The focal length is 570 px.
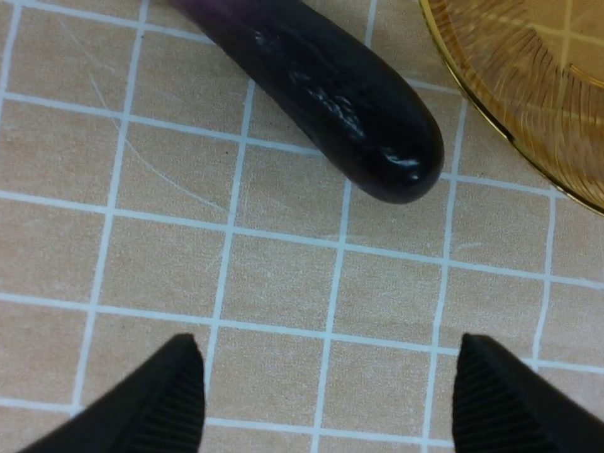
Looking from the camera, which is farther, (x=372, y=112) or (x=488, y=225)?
(x=488, y=225)

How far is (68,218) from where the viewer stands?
0.228m

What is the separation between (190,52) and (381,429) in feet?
0.584

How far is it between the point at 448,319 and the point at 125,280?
5.41 inches

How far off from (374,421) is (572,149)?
0.154 metres

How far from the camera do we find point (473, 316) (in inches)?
9.82

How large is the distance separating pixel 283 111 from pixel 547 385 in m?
0.177

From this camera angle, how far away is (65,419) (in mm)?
222

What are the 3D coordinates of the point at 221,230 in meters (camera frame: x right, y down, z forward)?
(-0.033, 0.002, 0.236)

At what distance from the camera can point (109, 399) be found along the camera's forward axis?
8.8 centimetres

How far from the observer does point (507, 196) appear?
256 mm

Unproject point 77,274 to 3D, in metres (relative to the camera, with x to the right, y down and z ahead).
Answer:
(-0.088, 0.019, 0.227)

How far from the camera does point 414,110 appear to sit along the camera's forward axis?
0.706 ft

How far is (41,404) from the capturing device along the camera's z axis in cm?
22.1

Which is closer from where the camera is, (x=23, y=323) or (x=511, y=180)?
(x=23, y=323)

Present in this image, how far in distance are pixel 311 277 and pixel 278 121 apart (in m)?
0.068

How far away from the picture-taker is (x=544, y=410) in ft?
0.276

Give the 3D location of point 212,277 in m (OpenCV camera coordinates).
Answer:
(-0.037, 0.021, 0.234)

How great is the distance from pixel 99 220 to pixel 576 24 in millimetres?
237

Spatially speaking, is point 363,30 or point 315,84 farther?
point 363,30

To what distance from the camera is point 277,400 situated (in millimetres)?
234
